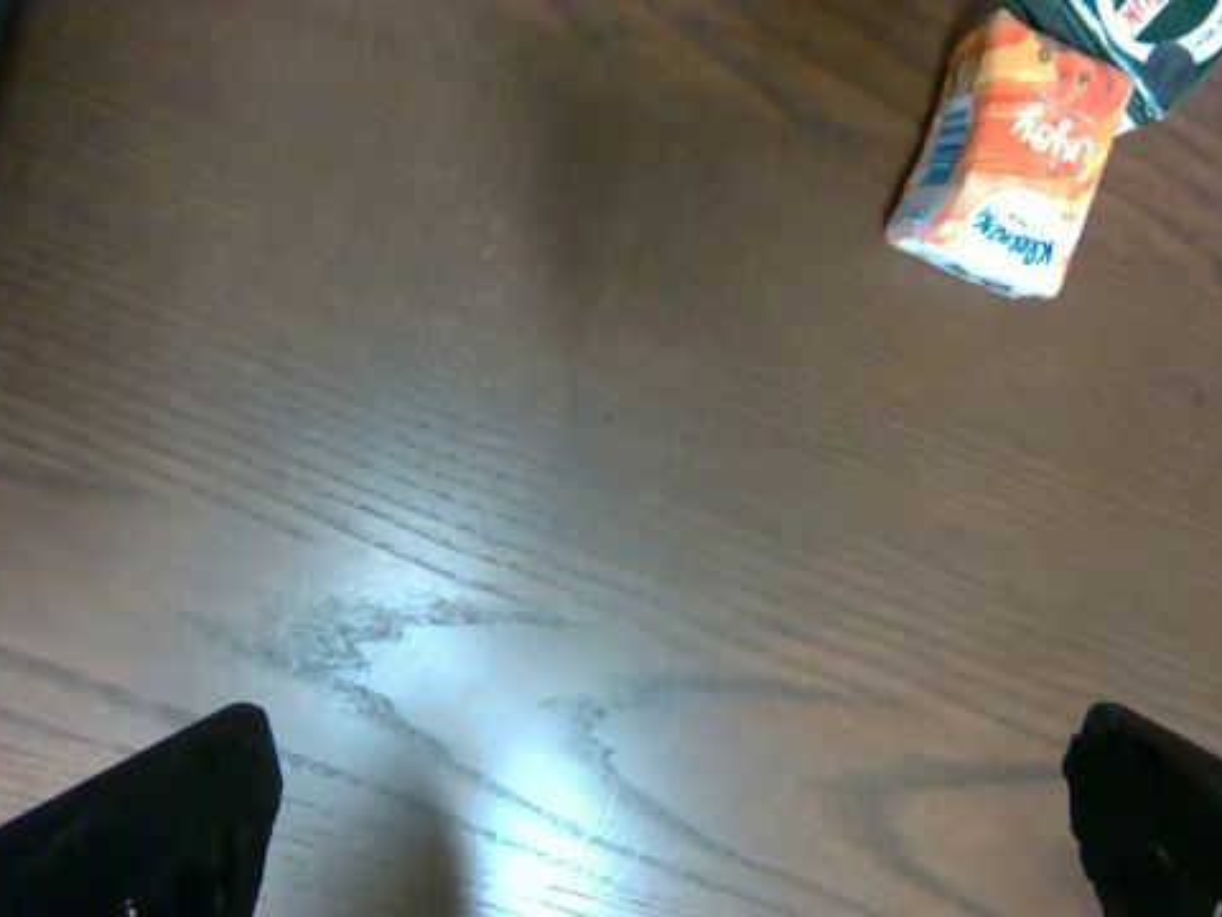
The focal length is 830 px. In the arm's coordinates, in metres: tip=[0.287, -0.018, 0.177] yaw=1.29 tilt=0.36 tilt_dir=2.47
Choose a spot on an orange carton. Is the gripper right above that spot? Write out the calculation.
Orange carton: pixel (991, 215)
Where the gripper would land: (581, 495)
Offset right in the image ≈ 0.123 m
Offset up in the image ≈ 0.090 m
Image right, in the arm's axes = (cos(yaw), sin(yaw)) = (cos(1.29), sin(1.29)) = (0.277, 0.961)
Image up, in the arm's axes = (-sin(yaw), cos(yaw)) = (-0.961, 0.277)
Move = offset right * image right + offset up * image up = 0.123 * (0.277, 0.961) + 0.090 * (-0.961, 0.277) = (-0.052, 0.143) m
Goal = tip + move = (0.287, -0.018) + (-0.052, 0.143) = (0.235, 0.125) m
Length of the move = sqrt((-0.052)^2 + 0.143^2) = 0.152 m
Lined up (within 0.02 m)? 0.152 >= 0.02, so no
